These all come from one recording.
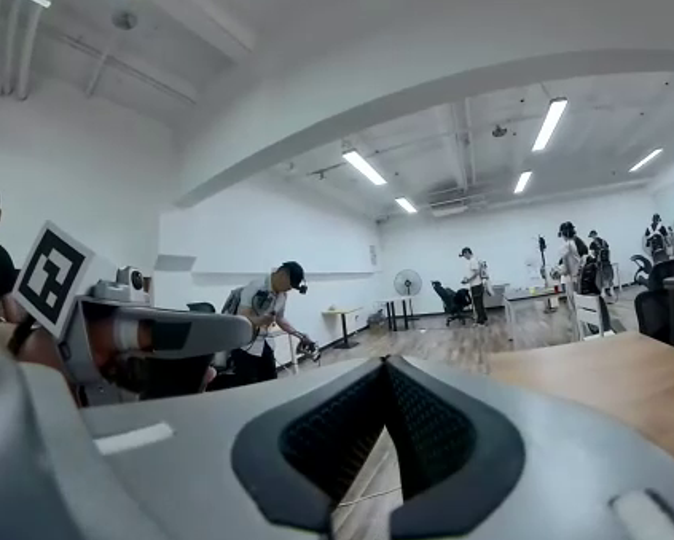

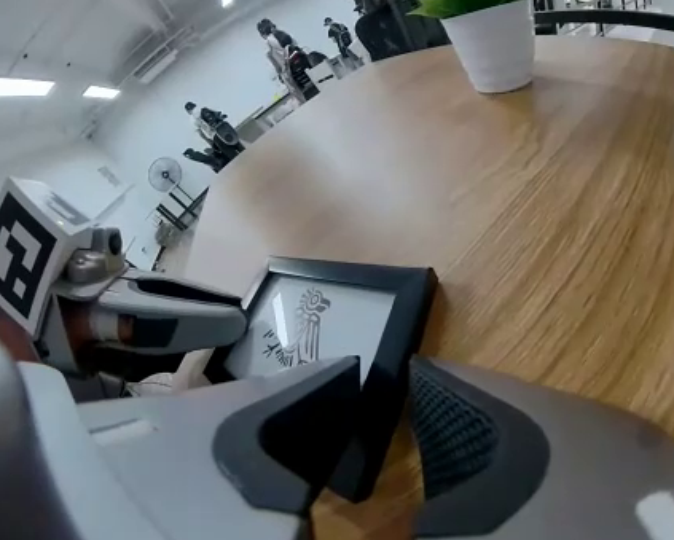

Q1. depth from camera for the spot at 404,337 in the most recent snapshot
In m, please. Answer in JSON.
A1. {"answer_m": 0.11}

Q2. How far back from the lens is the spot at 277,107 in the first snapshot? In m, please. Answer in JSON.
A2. {"answer_m": 1.45}

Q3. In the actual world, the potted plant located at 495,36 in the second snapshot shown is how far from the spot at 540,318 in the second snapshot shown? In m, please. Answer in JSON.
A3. {"answer_m": 0.26}

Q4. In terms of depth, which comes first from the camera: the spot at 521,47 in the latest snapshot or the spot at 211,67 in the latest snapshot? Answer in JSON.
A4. {"answer": "spot at 521,47 in the latest snapshot"}

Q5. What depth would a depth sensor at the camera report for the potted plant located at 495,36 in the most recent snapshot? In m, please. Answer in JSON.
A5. {"answer_m": 0.13}

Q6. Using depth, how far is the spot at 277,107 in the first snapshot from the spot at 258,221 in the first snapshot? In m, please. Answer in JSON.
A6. {"answer_m": 2.12}

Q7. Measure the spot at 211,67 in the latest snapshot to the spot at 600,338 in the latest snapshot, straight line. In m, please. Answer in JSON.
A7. {"answer_m": 6.32}

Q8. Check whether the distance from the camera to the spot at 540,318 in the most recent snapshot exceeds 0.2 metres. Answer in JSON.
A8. {"answer": false}

